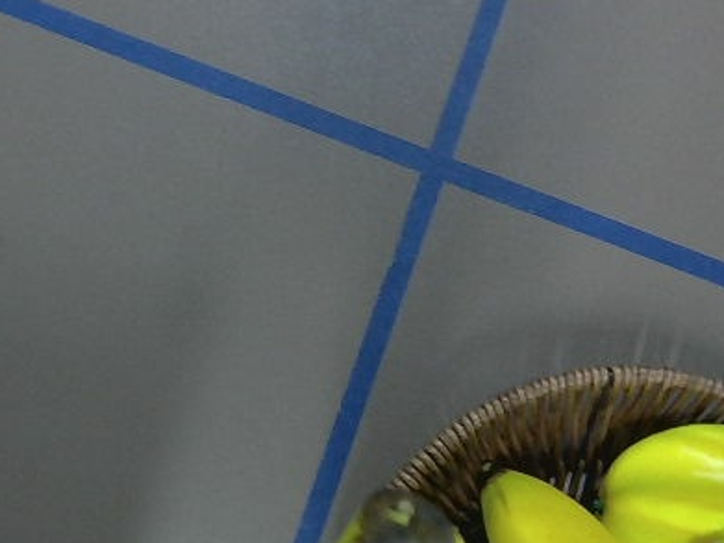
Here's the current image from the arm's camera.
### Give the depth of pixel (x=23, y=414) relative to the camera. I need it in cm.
32.7 centimetres

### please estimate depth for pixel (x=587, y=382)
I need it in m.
0.327 metres

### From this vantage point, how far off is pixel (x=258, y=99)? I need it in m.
0.355 metres

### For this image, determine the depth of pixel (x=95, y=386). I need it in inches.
13.1 inches

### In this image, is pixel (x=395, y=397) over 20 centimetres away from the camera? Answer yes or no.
yes

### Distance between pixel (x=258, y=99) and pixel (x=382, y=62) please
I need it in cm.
5.4 centimetres

